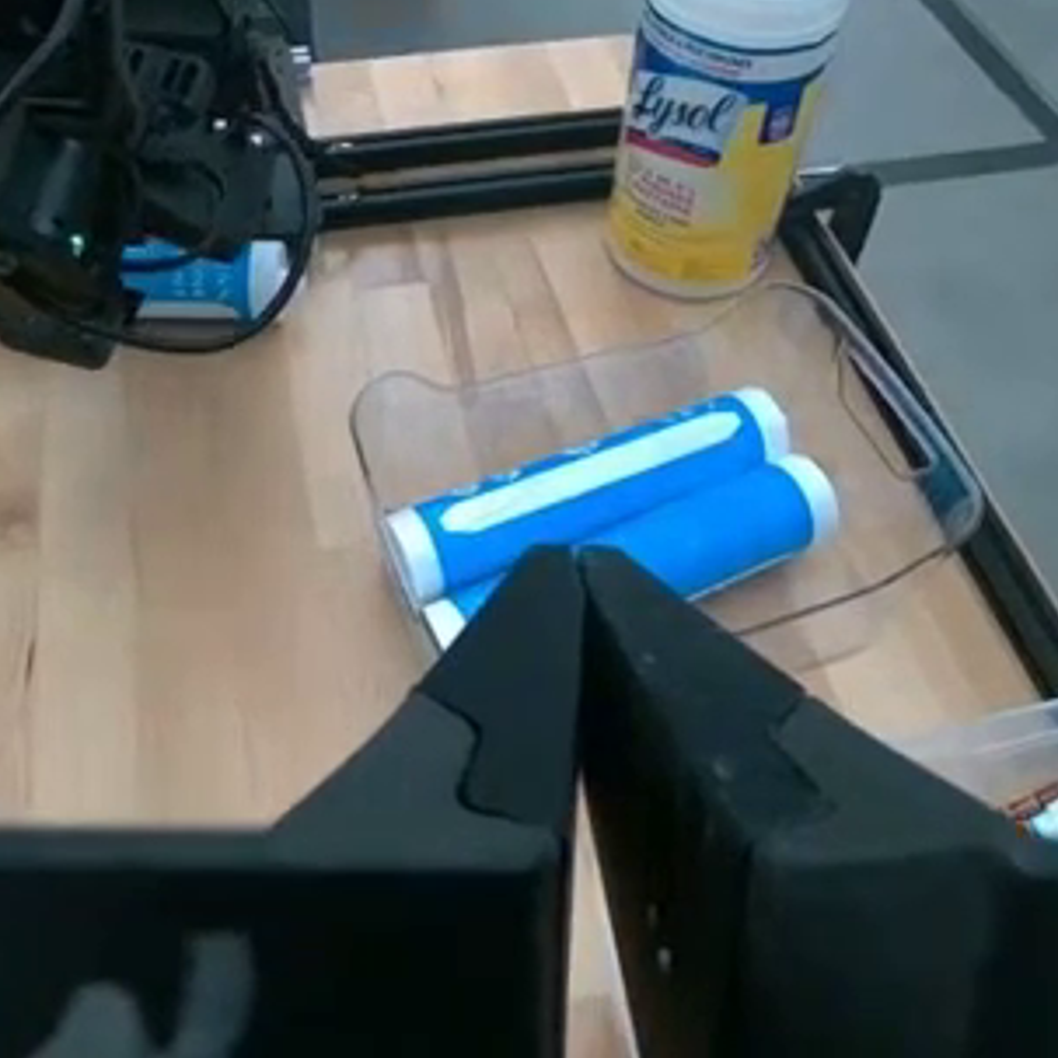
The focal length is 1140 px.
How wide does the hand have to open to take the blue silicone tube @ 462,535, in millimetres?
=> 45mm
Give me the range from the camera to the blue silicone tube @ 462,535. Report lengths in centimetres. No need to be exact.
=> 53cm
